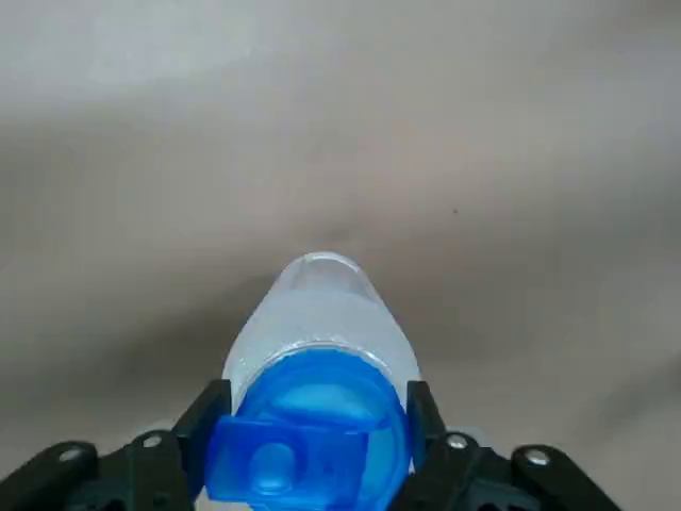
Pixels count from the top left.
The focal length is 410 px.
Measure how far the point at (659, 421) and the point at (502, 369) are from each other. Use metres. approx 0.222 metres
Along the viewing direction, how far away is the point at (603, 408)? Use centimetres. Depth: 50.2 centimetres.
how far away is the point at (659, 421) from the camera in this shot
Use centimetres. It's roughly 51.1 centimetres from the lens.
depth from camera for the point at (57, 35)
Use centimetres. About 36.8 centimetres from the camera.
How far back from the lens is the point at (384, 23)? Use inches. I'd say 15.0 inches.
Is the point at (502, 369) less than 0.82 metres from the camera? yes
